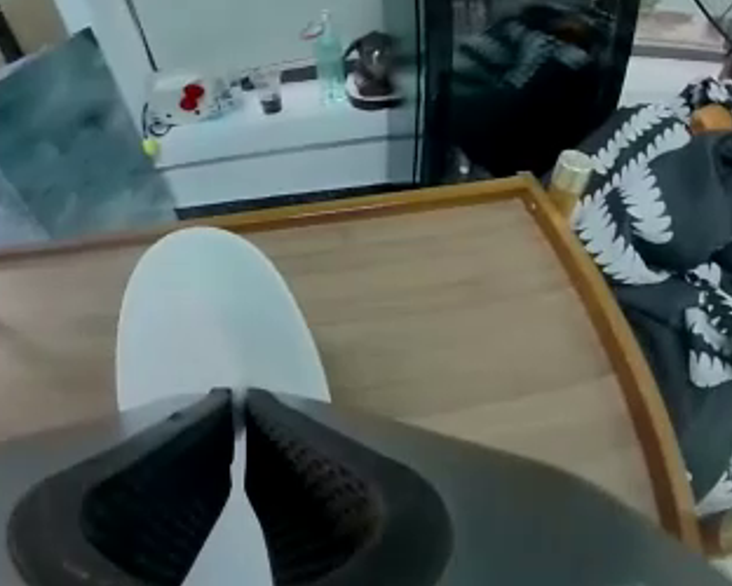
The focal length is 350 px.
Depth estimate for the spot at pixel 139,134, please.
[A] 858 mm
[B] 1883 mm
[C] 391 mm
A
The spot at pixel 430,50 or the spot at pixel 547,228: which one is nearer the camera?
[A] the spot at pixel 430,50
[B] the spot at pixel 547,228
B
What distance separates the spot at pixel 64,12 from the camera?
[A] 509 mm
[B] 991 mm
A
Is the spot at pixel 92,369 or is the spot at pixel 547,226 the farther one from the camera?
[A] the spot at pixel 92,369
[B] the spot at pixel 547,226
B
